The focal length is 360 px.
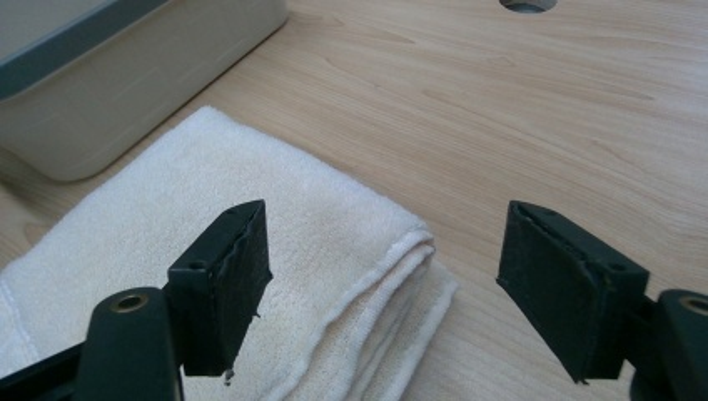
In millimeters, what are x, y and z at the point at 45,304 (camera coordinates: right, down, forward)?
(-123, 42, 144)

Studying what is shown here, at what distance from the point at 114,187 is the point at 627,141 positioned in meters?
0.286

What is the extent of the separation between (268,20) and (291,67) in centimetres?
5.3

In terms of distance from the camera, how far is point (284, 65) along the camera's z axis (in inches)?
11.90

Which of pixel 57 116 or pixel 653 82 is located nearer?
pixel 57 116

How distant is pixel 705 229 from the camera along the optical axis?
0.607 ft

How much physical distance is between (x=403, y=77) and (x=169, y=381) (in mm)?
267

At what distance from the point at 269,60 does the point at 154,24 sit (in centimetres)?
9.6

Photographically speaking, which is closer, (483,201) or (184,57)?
(483,201)

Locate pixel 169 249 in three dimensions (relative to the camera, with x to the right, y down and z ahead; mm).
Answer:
(-75, 20, 148)

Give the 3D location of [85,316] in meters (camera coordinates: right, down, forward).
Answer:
(-0.100, 0.043, 0.134)

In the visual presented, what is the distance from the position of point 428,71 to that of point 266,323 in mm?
223

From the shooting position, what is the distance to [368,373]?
0.446 feet

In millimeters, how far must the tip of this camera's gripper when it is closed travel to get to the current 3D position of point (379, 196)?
41

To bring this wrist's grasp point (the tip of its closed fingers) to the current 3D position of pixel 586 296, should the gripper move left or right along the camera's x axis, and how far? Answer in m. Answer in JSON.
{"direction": "right", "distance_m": 0.035}

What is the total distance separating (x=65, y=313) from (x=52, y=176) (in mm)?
145

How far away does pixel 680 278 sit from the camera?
17.3cm

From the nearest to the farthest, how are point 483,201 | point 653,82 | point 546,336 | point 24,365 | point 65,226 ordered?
point 546,336, point 24,365, point 65,226, point 483,201, point 653,82

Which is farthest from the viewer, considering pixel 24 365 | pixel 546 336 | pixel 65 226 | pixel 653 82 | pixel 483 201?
pixel 653 82

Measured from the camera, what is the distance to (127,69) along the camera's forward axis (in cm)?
23.1

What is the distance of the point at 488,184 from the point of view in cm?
21.4

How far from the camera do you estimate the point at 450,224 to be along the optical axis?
0.201m

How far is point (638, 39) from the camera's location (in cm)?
27.7

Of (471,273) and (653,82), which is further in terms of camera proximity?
(653,82)

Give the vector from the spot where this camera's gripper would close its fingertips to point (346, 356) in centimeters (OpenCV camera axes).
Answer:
(-1.1, 4.9, 1.7)

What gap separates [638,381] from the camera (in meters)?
0.063

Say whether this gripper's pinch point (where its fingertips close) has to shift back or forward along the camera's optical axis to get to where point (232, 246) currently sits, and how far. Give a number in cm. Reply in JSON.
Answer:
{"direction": "back", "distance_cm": 3.7}
